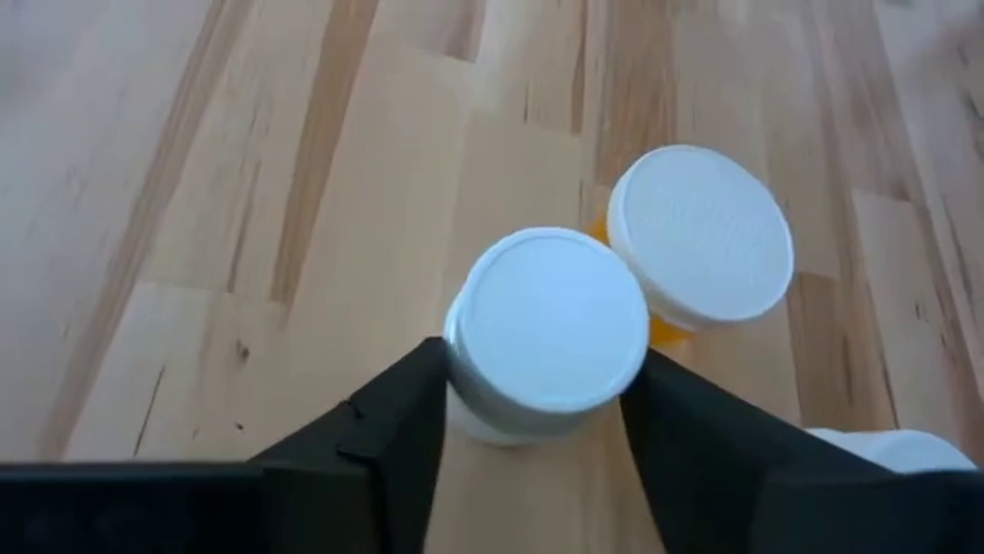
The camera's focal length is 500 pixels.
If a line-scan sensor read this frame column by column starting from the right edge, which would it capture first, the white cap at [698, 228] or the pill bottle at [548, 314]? the white cap
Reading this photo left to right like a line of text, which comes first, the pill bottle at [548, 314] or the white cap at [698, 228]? the pill bottle
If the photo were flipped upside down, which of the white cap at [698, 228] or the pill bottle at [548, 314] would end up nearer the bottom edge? the white cap
